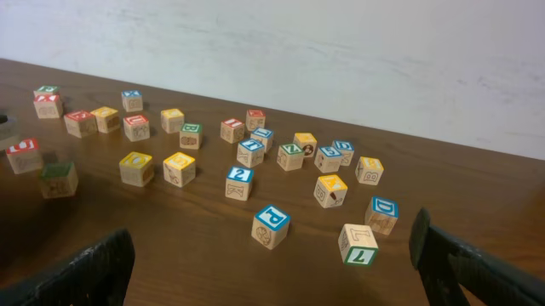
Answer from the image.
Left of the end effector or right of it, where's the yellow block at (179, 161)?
left
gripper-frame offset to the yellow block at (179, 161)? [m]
left 0.120 m / down 0.089 m / forward 0.250 m
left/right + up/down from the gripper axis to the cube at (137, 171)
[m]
left 0.164 m / down 0.091 m
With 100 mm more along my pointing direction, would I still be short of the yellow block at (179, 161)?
yes
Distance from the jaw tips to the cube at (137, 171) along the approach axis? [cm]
22.4 cm
